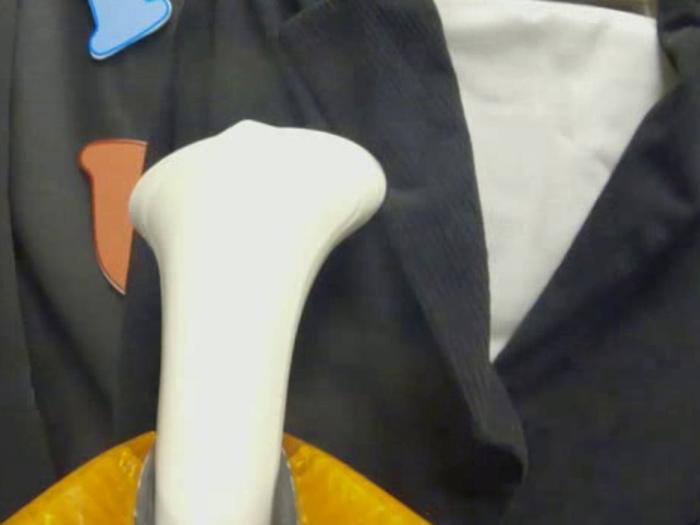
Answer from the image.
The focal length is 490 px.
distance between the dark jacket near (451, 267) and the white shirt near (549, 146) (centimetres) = 7.7
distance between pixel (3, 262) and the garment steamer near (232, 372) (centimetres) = 74.9
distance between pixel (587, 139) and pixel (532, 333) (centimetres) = 9.9
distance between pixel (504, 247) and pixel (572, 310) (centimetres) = 4.5
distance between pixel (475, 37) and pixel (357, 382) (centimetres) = 18.6
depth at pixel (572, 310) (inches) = 7.7
